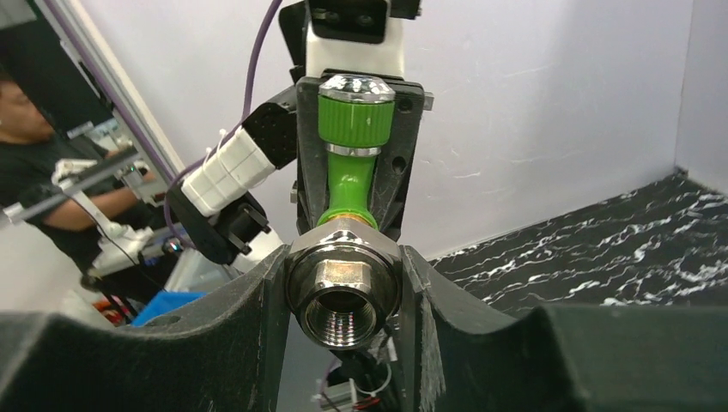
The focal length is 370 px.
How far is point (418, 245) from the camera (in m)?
0.890
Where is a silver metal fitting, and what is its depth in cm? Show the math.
Pixel: (347, 87)
Edges: (320, 85), (394, 92)
Apparent size = √((394 − 320)² + (92 − 85)²) = 74 px
Actual size ≈ 3.6 cm
Depth = focal length × actual size / apparent size = 370 × 3.6 / 74 = 18.0 cm
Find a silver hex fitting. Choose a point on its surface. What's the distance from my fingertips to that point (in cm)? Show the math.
Where the fingertips would meet: pixel (345, 254), depth ≈ 14.9 cm
Silver hex fitting: pixel (344, 259), depth ≈ 11.9 cm
Forward = object depth − fingertip depth = 11.9 − 14.9 = -3.0 cm
Right of the fingertips ≈ 0.1 cm
Down from the fingertips ≈ -0.2 cm
Straight-line distance = √(forward² + right² + down²) = √((-3.0)² + 0.1² + (-0.2)²) = 3.0 cm
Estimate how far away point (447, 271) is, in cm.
79.3
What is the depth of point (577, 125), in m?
0.780
